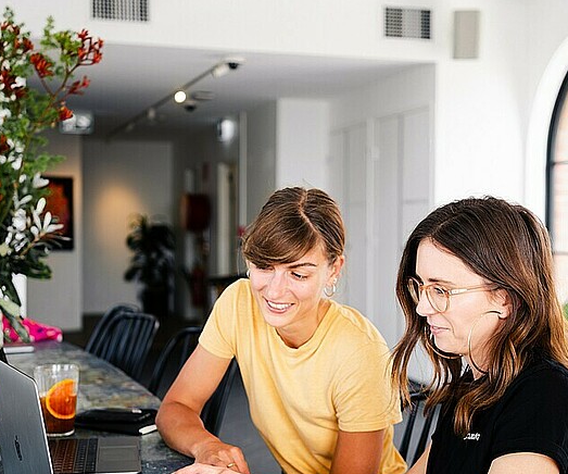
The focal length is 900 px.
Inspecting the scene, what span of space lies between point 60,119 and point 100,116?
826 cm

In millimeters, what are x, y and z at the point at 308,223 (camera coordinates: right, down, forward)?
(58, -31, 2090)

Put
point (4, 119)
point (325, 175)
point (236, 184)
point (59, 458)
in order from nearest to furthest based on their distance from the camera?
point (59, 458) < point (4, 119) < point (325, 175) < point (236, 184)

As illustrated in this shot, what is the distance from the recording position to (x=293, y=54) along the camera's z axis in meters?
6.28

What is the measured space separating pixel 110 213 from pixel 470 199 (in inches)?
473

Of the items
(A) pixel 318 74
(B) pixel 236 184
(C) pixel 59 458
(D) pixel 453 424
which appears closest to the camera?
(D) pixel 453 424

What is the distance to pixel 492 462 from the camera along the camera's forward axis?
1.47 metres

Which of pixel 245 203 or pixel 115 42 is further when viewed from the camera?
pixel 245 203

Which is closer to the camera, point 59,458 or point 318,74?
point 59,458

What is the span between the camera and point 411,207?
6.91 meters

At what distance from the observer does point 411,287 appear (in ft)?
5.70

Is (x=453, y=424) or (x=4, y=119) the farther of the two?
(x=4, y=119)

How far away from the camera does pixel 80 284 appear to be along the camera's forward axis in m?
12.1

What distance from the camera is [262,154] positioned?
9.17 metres

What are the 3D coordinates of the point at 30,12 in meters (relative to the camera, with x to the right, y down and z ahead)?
(-1.59, -1.41, 5.71)

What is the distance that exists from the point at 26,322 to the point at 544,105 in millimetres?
4222

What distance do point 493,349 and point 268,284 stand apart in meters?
0.68

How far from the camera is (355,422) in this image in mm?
2070

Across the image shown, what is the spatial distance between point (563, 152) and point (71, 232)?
22.3ft

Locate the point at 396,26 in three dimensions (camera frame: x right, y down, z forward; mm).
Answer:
(799, -1486, 6400)

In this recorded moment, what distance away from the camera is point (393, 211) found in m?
7.23

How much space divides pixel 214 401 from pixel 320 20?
13.4 feet

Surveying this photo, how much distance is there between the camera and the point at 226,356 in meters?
2.38
